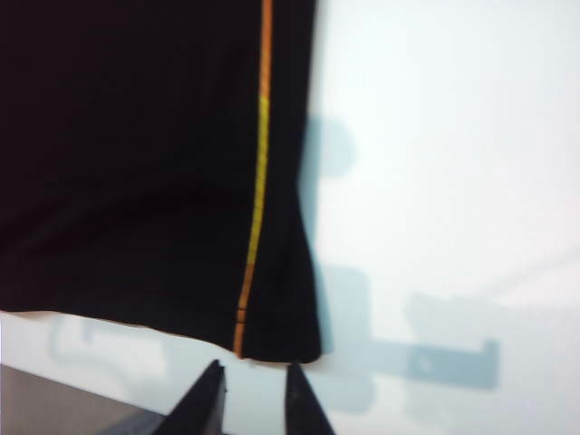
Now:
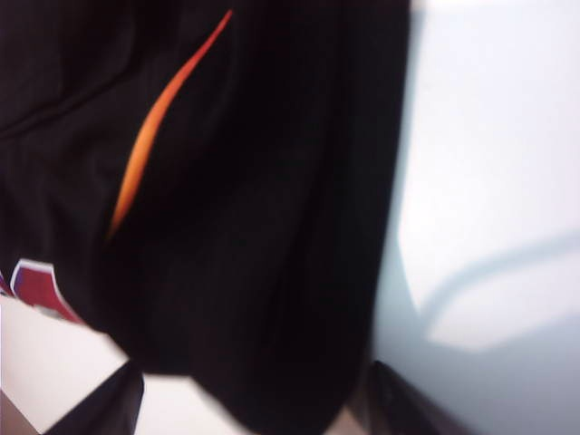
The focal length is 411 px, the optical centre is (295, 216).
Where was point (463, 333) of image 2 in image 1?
[326, 107]
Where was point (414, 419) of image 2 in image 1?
on the gripper
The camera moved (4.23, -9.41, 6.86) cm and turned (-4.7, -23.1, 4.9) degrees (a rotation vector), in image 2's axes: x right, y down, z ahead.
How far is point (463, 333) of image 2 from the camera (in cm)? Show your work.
Match in image 1: (326, 107)
Lens distortion: small
With the camera's turn undone = (326, 107) rotated by (4.7, 23.1, -4.9) degrees = (498, 44)
Shift in y = 44 − 333 = -289 px
Pixels from centre = 44 − 216 = -172 px
Depth = (focal length × move down − pixels from centre × move ahead) / shift = (411 × (-9.41) − (-172) × 6.86) / (-289) = (-3867.51 − (-1179.92)) / (-289) = -2687.59 / (-289) = 9.3 cm
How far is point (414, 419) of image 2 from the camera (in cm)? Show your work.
Match in image 1: it moves with the camera, so can't triangulate
Depth by eye ≈ 7.8 cm
